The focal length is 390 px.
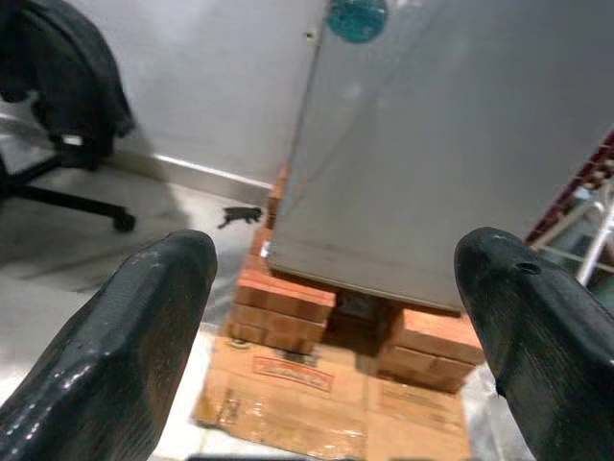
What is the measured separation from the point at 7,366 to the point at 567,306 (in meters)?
0.96

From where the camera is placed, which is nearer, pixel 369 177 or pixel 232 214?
pixel 369 177

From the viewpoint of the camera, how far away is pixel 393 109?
54.4 centimetres

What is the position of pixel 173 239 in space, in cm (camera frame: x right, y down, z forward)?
(-3.1, 0.2, 8.7)

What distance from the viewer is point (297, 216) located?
0.70 meters

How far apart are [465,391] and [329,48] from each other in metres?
0.83

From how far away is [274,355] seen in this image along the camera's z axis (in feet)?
2.88

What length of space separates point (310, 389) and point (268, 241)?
33.4 cm

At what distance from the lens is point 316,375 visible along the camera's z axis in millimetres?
868

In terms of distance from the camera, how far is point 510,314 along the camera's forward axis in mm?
76

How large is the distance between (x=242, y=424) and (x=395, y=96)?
657 mm

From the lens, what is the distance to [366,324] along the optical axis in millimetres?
1000

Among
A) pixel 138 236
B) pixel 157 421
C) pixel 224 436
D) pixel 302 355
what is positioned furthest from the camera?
pixel 138 236

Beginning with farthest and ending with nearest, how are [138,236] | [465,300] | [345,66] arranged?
[138,236], [345,66], [465,300]

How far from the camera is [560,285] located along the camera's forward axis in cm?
6.8

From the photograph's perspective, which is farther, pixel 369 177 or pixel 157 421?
pixel 369 177

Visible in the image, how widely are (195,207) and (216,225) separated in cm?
9.4

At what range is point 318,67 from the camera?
522 mm

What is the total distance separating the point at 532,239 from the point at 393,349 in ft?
2.08

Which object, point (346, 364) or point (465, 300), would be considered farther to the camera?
point (346, 364)

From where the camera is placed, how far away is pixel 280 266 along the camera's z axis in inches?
30.97

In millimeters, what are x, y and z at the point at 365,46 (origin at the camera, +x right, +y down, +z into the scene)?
(71, -235, 494)

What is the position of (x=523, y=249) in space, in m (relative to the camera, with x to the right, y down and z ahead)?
(0.044, 0.004, 0.080)
